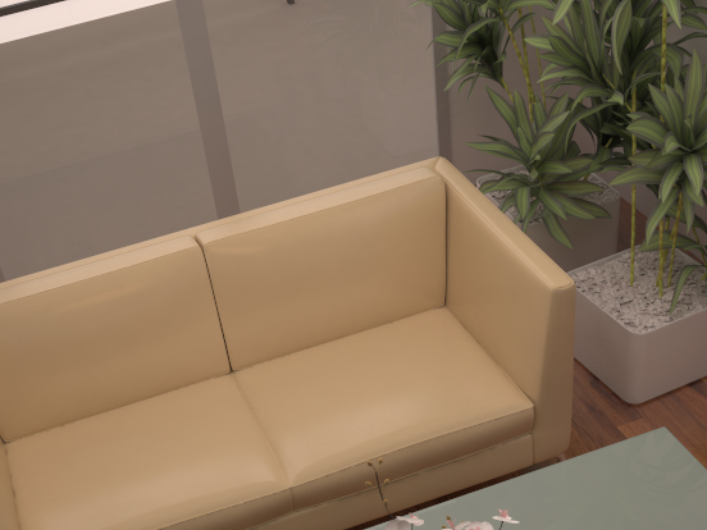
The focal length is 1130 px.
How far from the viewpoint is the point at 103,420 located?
135 inches

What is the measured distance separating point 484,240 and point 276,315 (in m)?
0.69

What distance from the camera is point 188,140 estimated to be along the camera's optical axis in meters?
4.57

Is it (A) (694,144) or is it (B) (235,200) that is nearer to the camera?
(A) (694,144)

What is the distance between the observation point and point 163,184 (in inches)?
182

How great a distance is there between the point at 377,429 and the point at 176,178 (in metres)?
1.78

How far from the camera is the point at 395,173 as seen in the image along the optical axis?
3746mm

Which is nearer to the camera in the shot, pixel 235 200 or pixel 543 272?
pixel 543 272

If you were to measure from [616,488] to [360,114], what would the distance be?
7.87 feet

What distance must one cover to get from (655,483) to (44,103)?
266 cm

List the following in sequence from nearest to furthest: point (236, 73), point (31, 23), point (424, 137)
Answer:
point (31, 23) < point (236, 73) < point (424, 137)

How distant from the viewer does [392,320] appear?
147 inches

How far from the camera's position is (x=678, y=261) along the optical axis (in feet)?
13.3

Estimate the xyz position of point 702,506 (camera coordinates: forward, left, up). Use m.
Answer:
(2.74, -0.83, -0.58)

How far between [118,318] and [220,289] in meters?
0.33

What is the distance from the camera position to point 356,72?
471cm

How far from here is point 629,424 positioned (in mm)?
3813

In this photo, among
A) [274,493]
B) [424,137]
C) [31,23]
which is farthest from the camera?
[424,137]

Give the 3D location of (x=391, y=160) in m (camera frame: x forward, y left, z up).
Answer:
(4.98, -0.16, 0.45)

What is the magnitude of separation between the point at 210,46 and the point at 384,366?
63.0 inches

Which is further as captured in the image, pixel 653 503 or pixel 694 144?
pixel 694 144

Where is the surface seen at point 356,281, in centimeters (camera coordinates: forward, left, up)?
(361, -1, -5)

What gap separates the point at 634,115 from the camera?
3.36 metres
